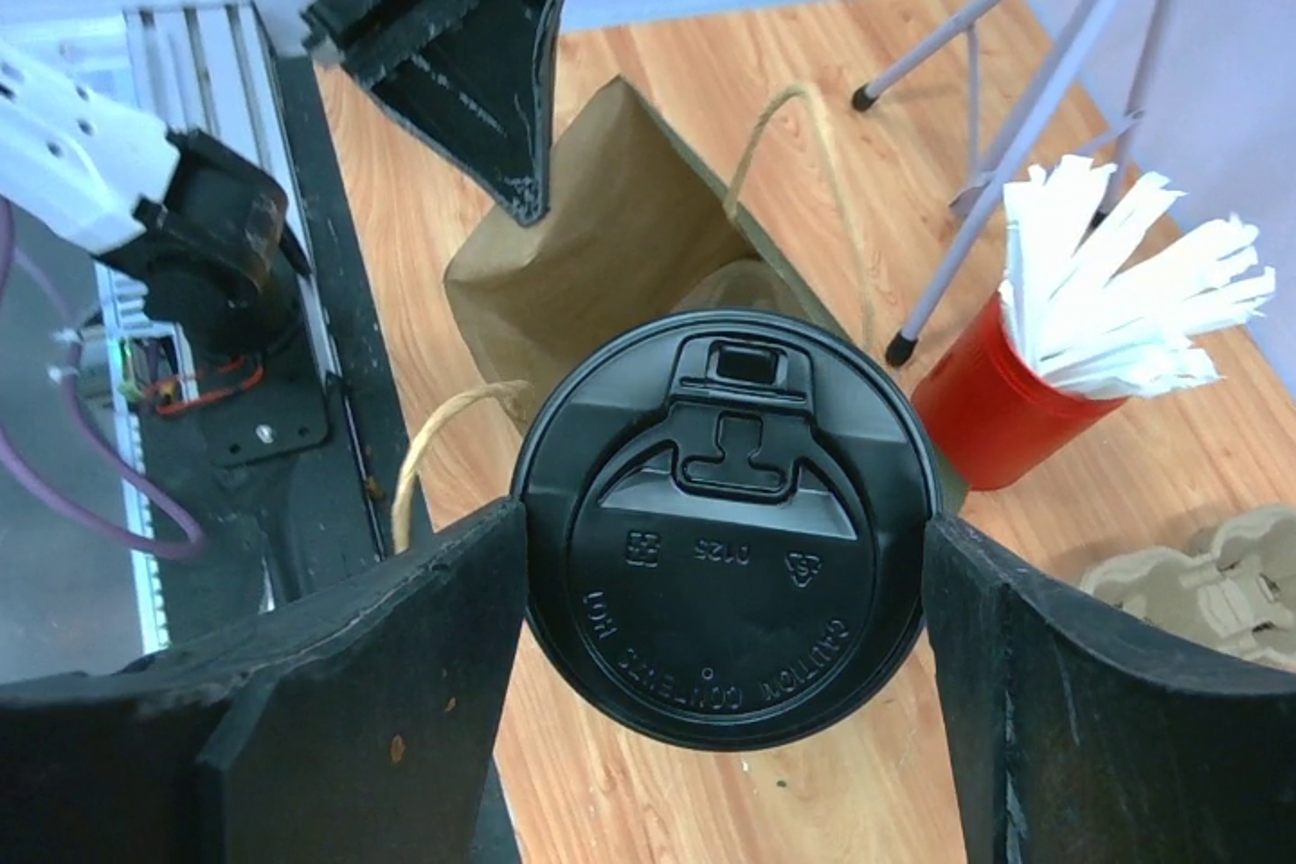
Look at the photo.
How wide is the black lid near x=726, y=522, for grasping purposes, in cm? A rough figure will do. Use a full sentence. The breadth of the black lid near x=726, y=522 is about 8 centimeters.
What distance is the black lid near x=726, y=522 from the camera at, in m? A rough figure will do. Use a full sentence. The black lid near x=726, y=522 appears at a camera distance of 0.14 meters.
